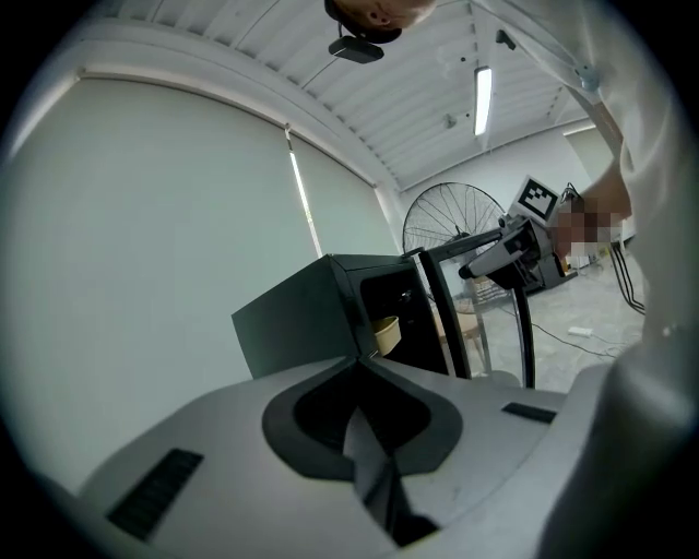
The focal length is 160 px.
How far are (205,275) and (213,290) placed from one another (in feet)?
0.221

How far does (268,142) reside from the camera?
985 mm

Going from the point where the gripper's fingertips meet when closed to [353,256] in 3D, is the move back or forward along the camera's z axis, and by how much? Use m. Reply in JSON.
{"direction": "forward", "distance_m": 0.087}

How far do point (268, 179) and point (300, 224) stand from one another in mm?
372

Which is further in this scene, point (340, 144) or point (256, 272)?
point (340, 144)

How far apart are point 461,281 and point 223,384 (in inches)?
34.85

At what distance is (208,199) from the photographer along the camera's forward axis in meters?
0.574

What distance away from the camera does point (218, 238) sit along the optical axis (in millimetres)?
589

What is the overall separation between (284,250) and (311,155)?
4.066ft

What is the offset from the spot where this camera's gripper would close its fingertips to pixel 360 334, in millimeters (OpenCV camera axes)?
(0, 3, 47)

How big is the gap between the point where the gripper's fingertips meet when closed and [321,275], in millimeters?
88

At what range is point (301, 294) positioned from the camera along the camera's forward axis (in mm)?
183

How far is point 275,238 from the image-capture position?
839mm

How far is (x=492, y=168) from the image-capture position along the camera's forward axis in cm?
238.7

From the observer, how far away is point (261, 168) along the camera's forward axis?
34.75 inches

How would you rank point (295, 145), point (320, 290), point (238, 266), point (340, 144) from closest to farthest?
point (320, 290)
point (238, 266)
point (295, 145)
point (340, 144)

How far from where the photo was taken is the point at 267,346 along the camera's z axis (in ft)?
0.812

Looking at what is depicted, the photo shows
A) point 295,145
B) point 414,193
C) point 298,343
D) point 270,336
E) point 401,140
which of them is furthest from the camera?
point 414,193

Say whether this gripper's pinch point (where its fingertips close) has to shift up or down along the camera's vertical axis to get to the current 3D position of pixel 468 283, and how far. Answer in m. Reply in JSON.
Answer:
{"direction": "up", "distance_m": 0.034}

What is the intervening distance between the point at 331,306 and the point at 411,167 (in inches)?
148.78

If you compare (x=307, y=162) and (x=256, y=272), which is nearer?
(x=256, y=272)

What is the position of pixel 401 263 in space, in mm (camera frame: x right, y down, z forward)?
(108, -31, 358)

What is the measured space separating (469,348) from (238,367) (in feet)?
2.714

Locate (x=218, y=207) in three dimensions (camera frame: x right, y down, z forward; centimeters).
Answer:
(-62.7, -32.7, 61.4)

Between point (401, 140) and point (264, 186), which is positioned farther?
point (401, 140)

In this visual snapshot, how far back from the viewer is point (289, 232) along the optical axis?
3.070 ft

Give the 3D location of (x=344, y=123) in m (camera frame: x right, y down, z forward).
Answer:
(-0.106, -1.975, 1.658)
